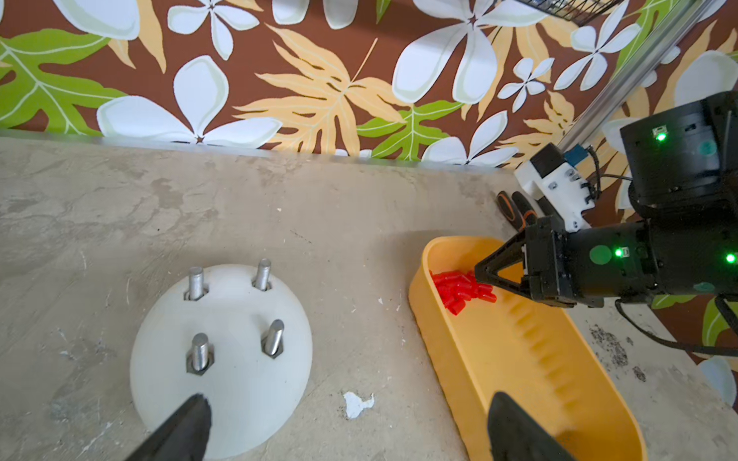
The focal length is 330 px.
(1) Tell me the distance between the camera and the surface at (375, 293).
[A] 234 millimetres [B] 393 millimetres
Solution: B
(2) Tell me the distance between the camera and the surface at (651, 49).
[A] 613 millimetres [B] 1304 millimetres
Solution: A
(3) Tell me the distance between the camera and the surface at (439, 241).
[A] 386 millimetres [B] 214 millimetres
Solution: A
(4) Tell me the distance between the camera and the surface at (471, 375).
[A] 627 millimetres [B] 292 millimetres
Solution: B
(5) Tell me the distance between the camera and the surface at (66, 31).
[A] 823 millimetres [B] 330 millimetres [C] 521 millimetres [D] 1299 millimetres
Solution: B
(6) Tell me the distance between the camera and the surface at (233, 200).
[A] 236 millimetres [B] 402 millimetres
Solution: B
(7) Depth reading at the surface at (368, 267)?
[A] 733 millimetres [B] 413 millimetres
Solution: B
